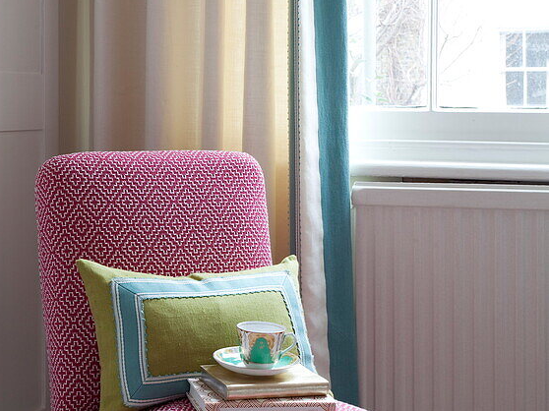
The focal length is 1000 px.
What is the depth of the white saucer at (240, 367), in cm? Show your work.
Edges: (213, 352), (297, 363)
Actual size ≈ 14.5 cm
Apparent size = √((297 − 213)² + (363 − 352)²) = 85 px
Distance from the camera = focal length × actual size ÷ apparent size = 1000 × 14.5 ÷ 85 = 170.6 cm
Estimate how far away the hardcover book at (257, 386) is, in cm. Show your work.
Edges: (203, 382), (328, 382)
Actual size ≈ 21.3 cm
Apparent size = 328 − 203 = 125 px
Distance from the camera = focal length × actual size ÷ apparent size = 1000 × 21.3 ÷ 125 = 170.4 cm
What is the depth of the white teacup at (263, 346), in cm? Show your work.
Edges: (239, 342), (295, 342)
Actual size ≈ 9.6 cm
Apparent size = 295 − 239 = 56 px
Distance from the camera = focal length × actual size ÷ apparent size = 1000 × 9.6 ÷ 56 = 171.4 cm
